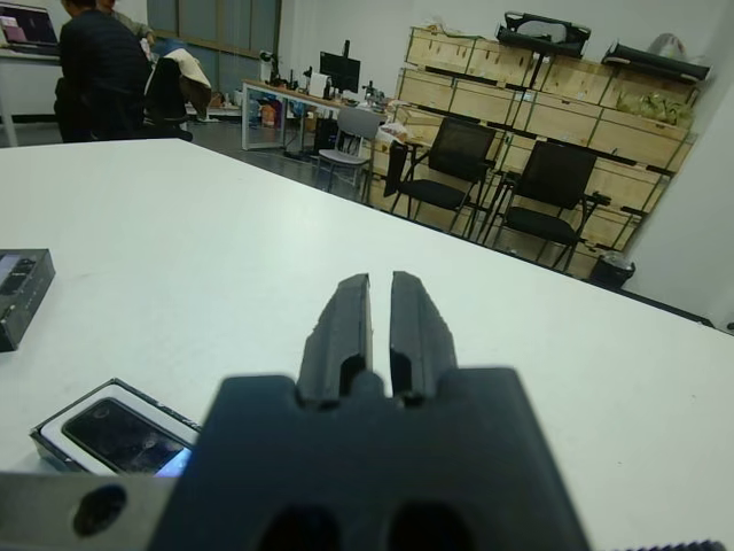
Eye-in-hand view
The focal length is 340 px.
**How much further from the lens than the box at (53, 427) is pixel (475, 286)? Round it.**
Depth difference is 0.3 meters.

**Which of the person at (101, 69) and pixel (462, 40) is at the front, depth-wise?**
The person at (101, 69) is closest.

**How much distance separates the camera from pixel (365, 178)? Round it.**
Depth: 2.8 meters.

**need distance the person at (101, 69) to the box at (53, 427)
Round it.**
Around 2.1 meters, point to point.

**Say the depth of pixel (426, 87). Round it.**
I'd estimate 2.8 meters.

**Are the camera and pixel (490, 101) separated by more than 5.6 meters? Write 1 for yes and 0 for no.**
0

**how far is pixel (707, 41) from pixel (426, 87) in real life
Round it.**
My estimate is 1.9 meters.

